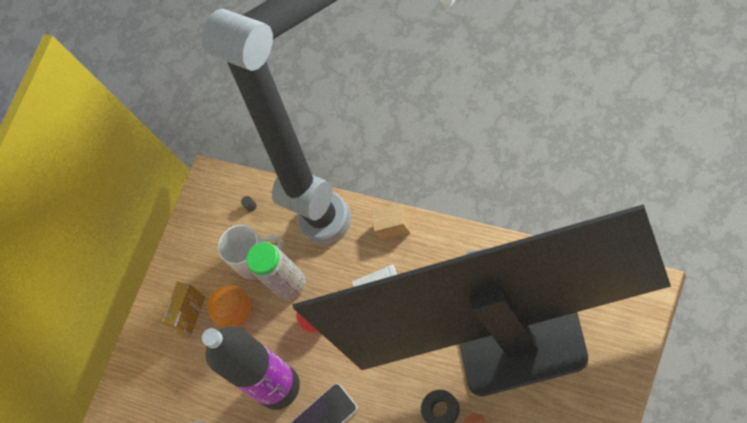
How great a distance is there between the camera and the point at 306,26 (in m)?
3.693

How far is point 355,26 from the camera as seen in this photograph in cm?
364.4

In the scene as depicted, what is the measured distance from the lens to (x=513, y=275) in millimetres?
2153

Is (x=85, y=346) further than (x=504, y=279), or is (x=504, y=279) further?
(x=85, y=346)

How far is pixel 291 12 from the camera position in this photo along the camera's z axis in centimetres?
219.5

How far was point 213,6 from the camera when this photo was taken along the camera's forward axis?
3818 mm

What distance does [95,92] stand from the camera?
260.7cm

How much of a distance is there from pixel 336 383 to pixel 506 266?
0.526m

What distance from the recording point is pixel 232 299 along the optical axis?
2.565 meters

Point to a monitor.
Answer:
[499,302]

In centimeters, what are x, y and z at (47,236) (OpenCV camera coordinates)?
(-61.6, 4.7, 257.0)

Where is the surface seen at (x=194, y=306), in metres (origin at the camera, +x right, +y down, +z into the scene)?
(-0.347, 0.183, 2.633)

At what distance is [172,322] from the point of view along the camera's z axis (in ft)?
8.463

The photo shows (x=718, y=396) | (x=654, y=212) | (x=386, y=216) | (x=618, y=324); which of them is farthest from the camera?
(x=654, y=212)

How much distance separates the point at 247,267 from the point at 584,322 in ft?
2.119

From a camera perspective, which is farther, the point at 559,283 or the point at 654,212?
the point at 654,212

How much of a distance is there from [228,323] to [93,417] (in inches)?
13.15

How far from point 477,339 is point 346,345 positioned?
0.273m

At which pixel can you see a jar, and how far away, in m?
[276, 270], 2.491 m
